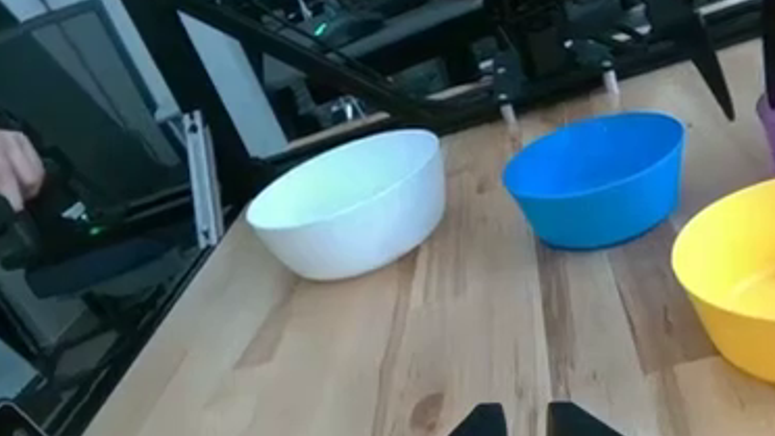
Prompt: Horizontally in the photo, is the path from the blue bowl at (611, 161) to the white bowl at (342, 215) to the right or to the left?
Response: left

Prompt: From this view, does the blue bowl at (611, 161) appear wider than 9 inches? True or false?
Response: false

